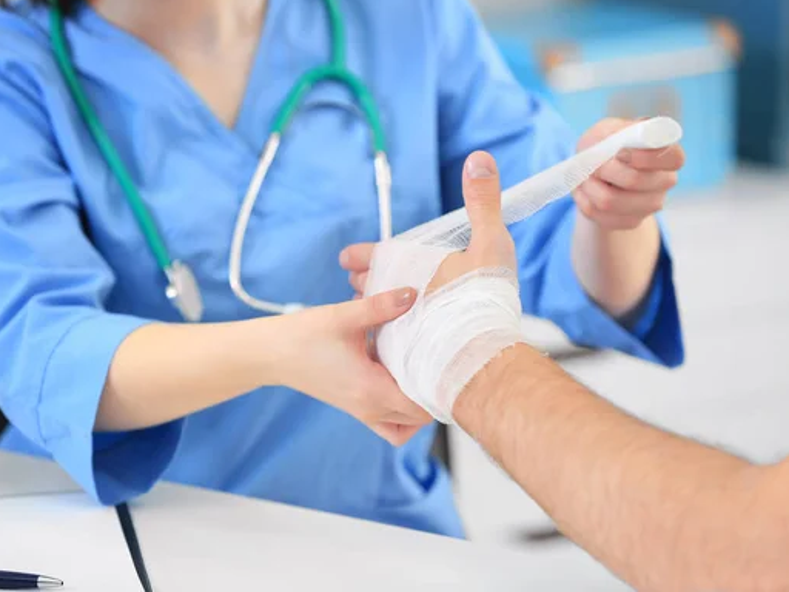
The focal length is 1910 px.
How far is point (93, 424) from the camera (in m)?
1.421
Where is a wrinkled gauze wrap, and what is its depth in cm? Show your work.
Location: (480, 293)
Opposite edges: (390, 370), (655, 117)
Apparent size = √((655 - 390)² + (370 - 117)²) = 366 px
Real size ≈ 24.4 cm
Distance = focal length × real size / apparent size = 1910 × 24.4 / 366 = 127.3 cm
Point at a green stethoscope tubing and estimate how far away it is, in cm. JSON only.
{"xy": [105, 141], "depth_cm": 156.9}
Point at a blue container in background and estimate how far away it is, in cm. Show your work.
Location: (632, 71)
Opposite edges: (490, 19), (734, 111)
Apparent size = √((734 - 490)² + (111 - 19)²) = 261 px
Real size ≈ 33.7 cm
Distance = focal length × real size / apparent size = 1910 × 33.7 / 261 = 246.6 cm
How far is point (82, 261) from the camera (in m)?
1.492
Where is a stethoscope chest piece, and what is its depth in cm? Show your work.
Location: (184, 292)
Opposite edges: (171, 262), (196, 321)
Apparent size = √((196 - 171)² + (321 - 262)²) = 64 px
Real size ≈ 5.1 cm
Distance = focal length × real size / apparent size = 1910 × 5.1 / 64 = 152.2 cm
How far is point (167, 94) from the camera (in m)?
1.596
